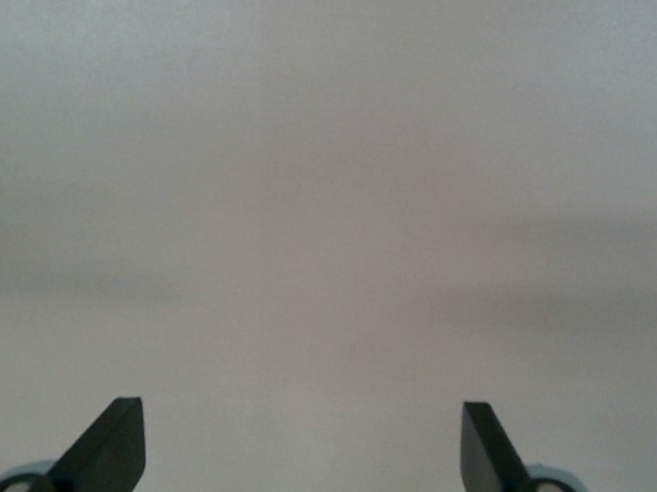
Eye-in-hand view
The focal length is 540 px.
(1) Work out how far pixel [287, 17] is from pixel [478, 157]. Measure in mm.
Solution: ~231 mm
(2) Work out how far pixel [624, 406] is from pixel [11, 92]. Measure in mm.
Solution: ~731 mm
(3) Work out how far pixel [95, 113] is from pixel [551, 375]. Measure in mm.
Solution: ~555 mm
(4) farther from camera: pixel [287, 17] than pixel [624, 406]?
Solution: no
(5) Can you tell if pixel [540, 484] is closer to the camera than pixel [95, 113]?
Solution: yes
